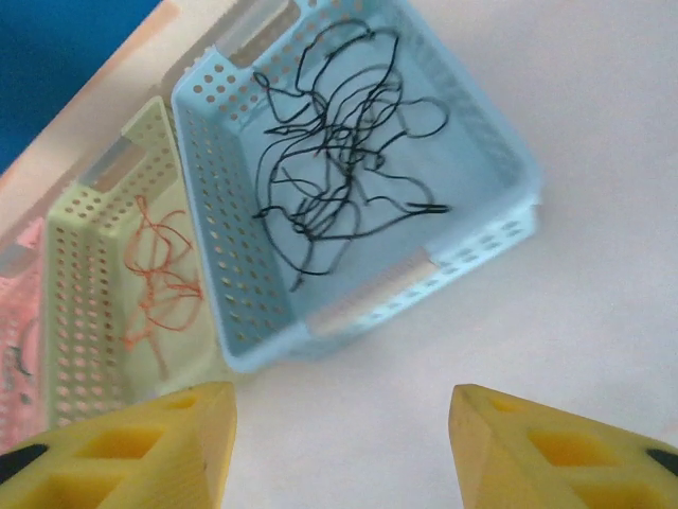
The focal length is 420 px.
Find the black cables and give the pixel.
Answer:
(337, 159)

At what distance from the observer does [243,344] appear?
0.897 ft

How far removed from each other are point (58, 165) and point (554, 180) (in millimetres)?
511

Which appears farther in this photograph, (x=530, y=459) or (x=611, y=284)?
(x=611, y=284)

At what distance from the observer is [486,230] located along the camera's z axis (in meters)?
0.200

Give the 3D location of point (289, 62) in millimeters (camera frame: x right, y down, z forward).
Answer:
(-46, -188, 405)

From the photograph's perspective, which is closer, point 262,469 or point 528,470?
point 528,470

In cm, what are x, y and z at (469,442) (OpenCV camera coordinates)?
(2.6, 3.7, 8.2)

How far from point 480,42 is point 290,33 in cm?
17.2

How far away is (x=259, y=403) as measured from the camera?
0.339m

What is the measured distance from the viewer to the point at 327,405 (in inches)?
12.01

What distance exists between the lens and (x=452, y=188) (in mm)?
298

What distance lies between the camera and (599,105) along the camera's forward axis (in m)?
0.264

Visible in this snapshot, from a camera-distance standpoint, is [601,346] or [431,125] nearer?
[601,346]

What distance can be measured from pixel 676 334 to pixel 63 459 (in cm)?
26.2

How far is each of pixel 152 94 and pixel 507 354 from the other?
422 millimetres

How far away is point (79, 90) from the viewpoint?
1.355 feet

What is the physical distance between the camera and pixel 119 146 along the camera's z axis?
43.7cm
